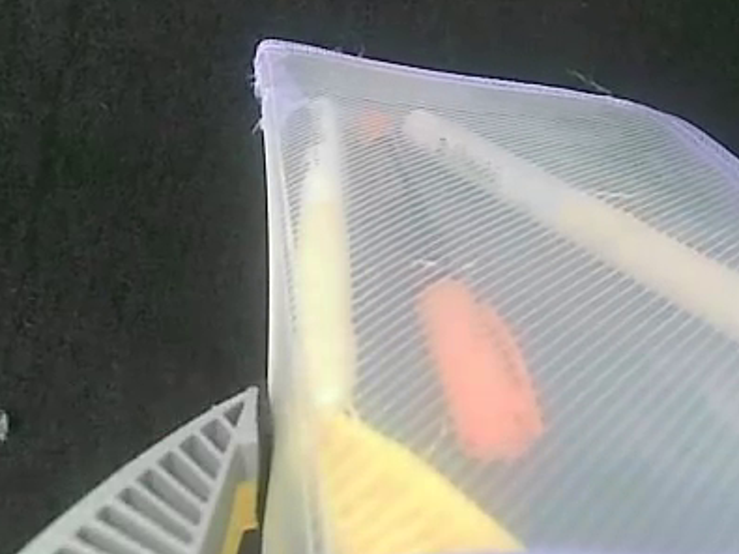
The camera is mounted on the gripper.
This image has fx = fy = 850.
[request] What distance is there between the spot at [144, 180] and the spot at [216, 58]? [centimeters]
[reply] 4.0cm.
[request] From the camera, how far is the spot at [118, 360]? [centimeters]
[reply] 25.0cm.
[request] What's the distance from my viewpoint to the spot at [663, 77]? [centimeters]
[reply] 25.5cm.
